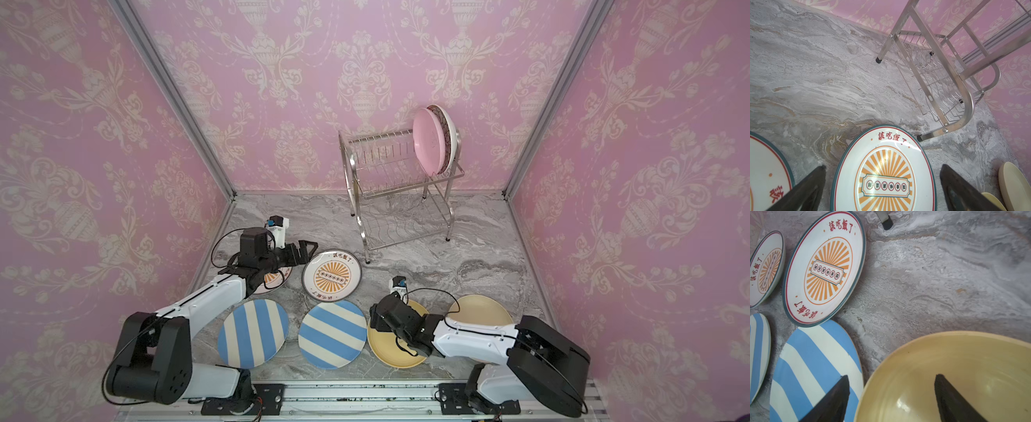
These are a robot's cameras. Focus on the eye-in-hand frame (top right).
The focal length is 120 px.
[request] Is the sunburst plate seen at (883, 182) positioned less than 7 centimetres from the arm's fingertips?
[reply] no
